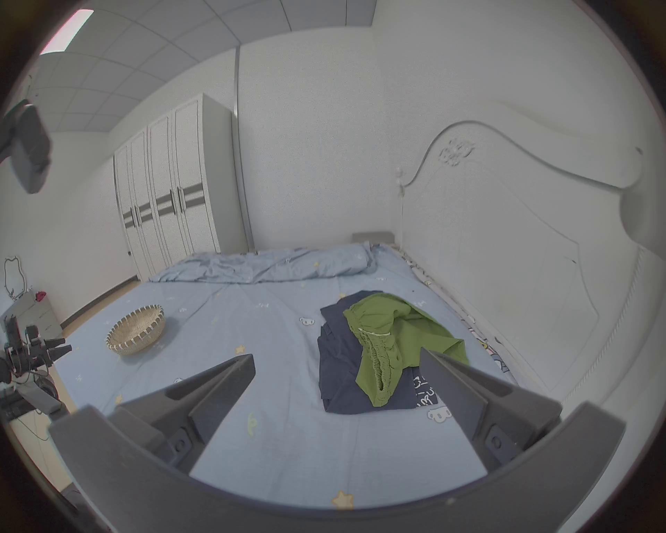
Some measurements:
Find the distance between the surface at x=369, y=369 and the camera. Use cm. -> About 35.5 centimeters.
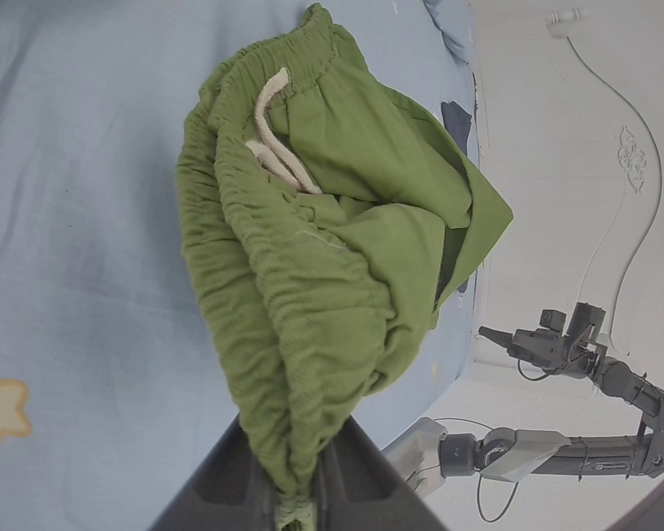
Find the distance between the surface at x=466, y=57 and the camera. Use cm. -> About 68.7 centimeters.
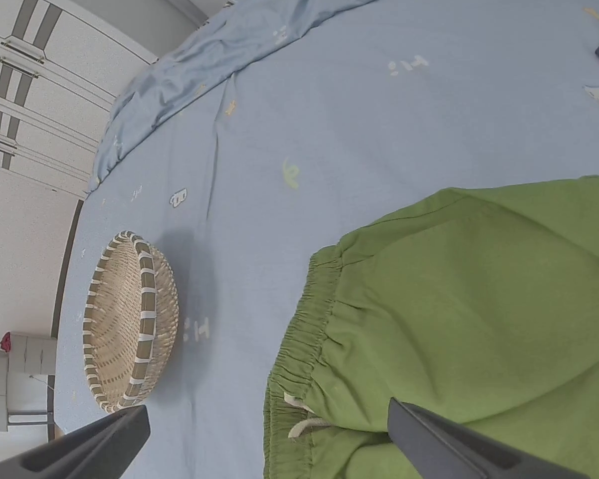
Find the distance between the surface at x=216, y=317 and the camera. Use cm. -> About 29.6 centimeters.
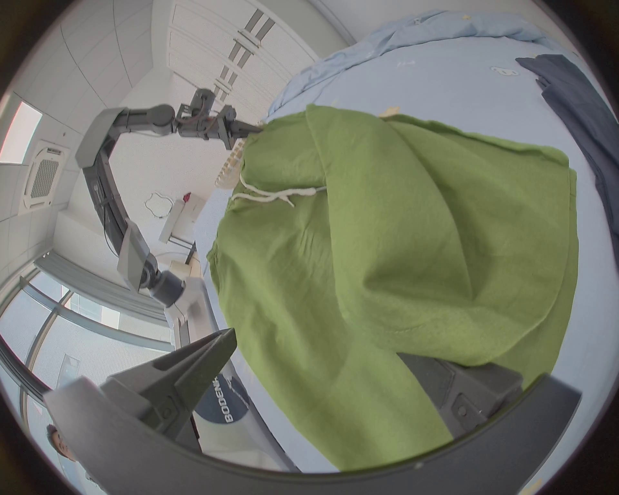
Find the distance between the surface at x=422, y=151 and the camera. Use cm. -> About 9.9 centimeters.
